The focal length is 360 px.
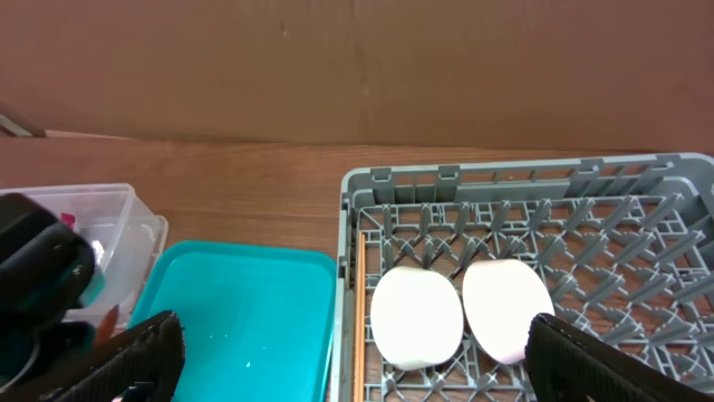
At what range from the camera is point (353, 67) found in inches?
21.55

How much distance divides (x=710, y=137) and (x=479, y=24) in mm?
421

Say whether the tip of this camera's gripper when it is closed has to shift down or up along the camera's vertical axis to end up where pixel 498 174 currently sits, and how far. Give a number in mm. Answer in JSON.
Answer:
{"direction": "up", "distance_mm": 70}

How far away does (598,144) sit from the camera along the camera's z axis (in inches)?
23.67

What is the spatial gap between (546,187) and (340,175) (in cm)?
33.1

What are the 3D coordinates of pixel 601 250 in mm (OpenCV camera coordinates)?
(362, 75, 524)

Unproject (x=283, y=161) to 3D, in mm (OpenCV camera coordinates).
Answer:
(-133, -72, 690)

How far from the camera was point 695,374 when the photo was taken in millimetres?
414

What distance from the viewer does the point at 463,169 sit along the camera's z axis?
509 mm

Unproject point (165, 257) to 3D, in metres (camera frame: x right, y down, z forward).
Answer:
(-0.304, 0.094, 0.582)

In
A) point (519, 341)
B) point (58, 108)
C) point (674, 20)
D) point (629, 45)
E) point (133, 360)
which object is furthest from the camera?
point (58, 108)

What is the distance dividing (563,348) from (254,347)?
0.489m

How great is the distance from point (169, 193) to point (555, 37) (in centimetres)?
67.3

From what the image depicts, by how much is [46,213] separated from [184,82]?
418 mm

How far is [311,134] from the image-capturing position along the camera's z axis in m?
0.689

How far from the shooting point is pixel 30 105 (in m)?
0.749

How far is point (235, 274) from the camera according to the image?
0.563 metres

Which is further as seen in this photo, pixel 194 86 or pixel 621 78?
pixel 194 86

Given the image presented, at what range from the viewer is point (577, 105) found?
543 mm

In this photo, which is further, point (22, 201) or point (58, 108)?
point (58, 108)

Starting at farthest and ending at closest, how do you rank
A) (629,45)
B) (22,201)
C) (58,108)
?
(58,108) → (629,45) → (22,201)

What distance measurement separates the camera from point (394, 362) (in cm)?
39.8

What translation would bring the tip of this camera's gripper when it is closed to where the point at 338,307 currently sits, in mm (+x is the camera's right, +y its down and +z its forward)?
(-17, 90, 320)

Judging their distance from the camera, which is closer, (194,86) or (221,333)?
(221,333)

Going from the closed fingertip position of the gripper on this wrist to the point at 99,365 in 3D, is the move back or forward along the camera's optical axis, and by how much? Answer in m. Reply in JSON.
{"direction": "back", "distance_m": 0.030}

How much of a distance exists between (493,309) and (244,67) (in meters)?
0.501

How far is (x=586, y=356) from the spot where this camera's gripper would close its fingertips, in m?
0.052
